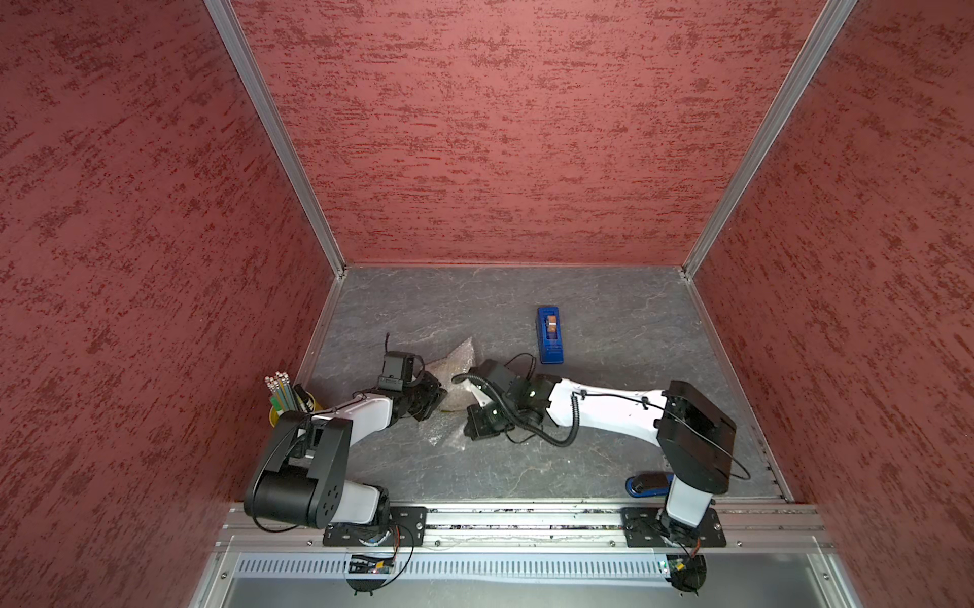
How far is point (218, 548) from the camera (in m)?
0.735
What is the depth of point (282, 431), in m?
0.467
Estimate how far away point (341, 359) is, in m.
1.015
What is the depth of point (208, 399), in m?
0.714
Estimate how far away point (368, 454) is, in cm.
85.2
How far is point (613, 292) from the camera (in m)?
1.170
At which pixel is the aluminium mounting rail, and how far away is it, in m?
(449, 527), 0.767 m
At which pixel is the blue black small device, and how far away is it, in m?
(646, 483), 0.767 m
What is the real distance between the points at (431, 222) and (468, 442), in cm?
64.7
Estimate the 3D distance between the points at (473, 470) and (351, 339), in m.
0.507
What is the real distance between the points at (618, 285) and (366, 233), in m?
0.826
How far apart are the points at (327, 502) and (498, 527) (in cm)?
44.6
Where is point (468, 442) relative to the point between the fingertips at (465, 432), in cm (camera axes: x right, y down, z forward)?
0.2, 4.5, 6.5
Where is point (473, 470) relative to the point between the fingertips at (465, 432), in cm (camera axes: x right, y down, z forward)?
1.5, 9.4, 2.5
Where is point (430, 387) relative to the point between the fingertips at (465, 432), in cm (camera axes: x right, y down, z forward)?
-8.2, -9.1, 3.2
